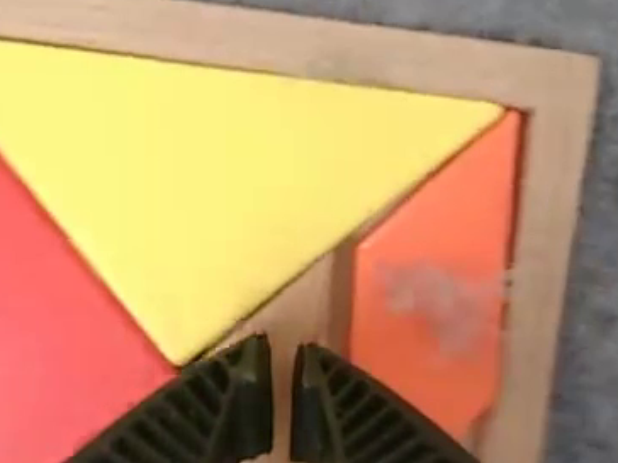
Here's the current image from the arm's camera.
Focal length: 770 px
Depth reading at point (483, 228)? It's 130 millimeters away.
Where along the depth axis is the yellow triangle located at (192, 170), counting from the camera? I'd say 128 millimeters.
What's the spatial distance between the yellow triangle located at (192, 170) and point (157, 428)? Straight line: 45 millimeters.
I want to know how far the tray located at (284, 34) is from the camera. I'd estimate 128 millimeters.
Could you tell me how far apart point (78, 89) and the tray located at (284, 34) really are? The distance is about 35 millimeters.
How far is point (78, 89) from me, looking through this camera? 126 millimeters, roughly.
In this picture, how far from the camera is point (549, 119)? Somewhere near 129 millimeters.
